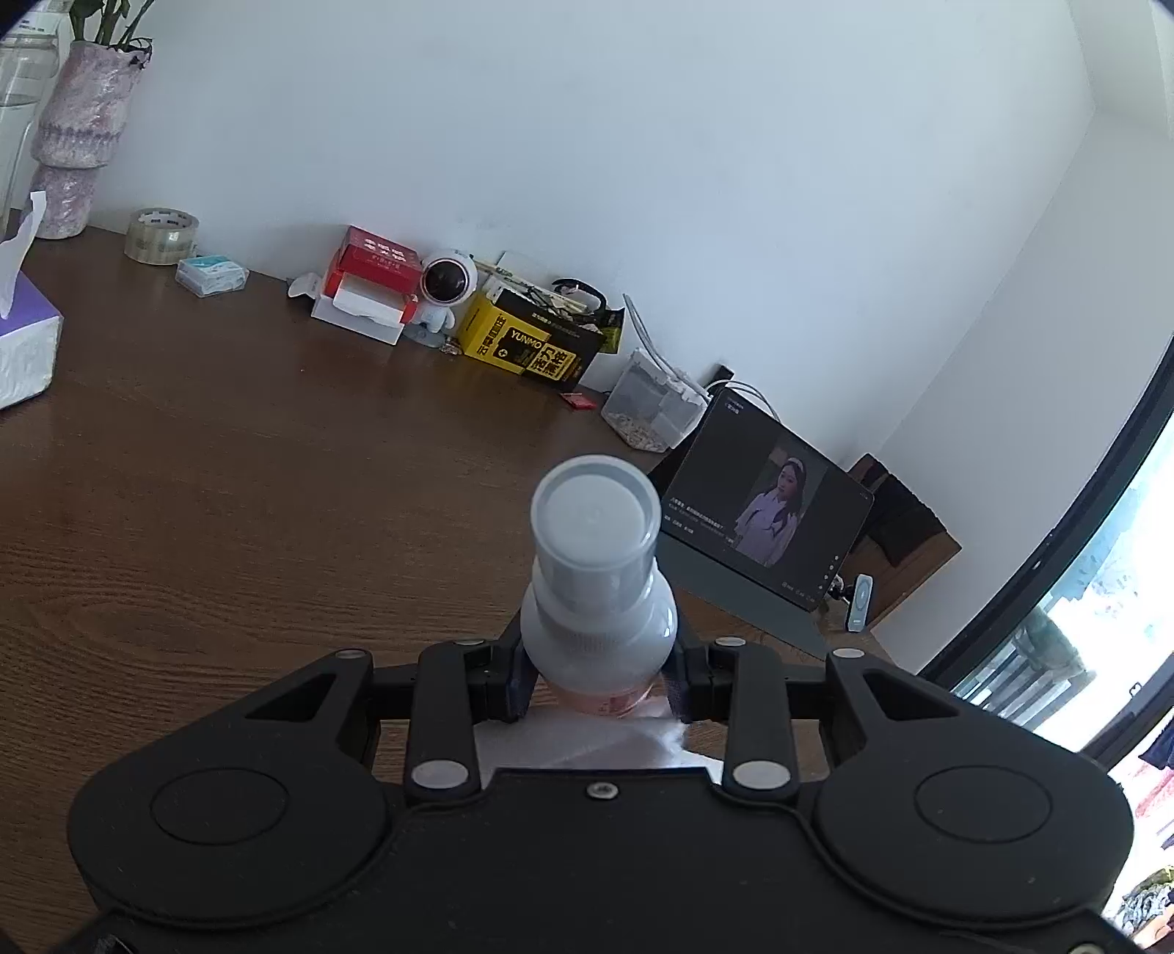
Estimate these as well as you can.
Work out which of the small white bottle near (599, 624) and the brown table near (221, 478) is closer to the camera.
The small white bottle.
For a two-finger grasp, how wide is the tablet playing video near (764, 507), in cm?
19.0 centimeters.
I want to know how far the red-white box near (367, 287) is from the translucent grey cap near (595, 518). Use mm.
625 millimeters.
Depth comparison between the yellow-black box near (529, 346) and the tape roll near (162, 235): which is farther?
The yellow-black box.
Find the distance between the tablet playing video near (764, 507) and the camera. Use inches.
26.8 inches.
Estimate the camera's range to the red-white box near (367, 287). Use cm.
58.9 centimeters.
